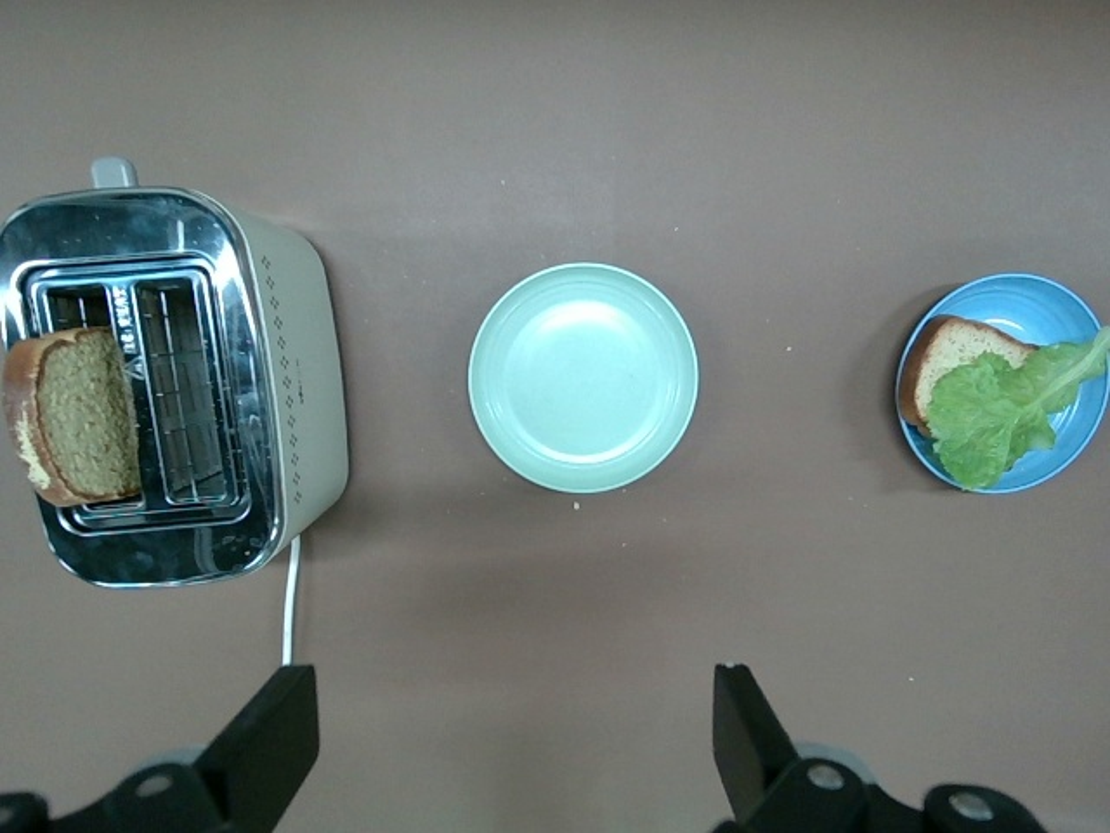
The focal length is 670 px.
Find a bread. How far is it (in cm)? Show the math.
Pixel: (66, 389)
Edges: (58, 331), (81, 501)
Size in pixels = sqrt((81 - 58)^2 + (501 - 331)^2) = 172 px
Real size ≈ 10.0 cm
Depth = focal length * real size / size in pixels = 670 * 10.0 / 172 = 39.0 cm
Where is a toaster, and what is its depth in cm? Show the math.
Pixel: (210, 294)
Edges: (140, 188), (218, 578)
Size in pixels = sqrt((218 - 140)^2 + (578 - 188)^2) = 398 px
Real size ≈ 24.3 cm
Depth = focal length * real size / size in pixels = 670 * 24.3 / 398 = 40.9 cm
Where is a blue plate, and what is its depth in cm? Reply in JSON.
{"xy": [1031, 308], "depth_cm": 60.4}
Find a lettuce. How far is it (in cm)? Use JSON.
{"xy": [992, 406], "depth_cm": 56.9}
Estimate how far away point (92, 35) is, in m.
0.546
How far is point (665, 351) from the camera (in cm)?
58.9
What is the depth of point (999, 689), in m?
0.665
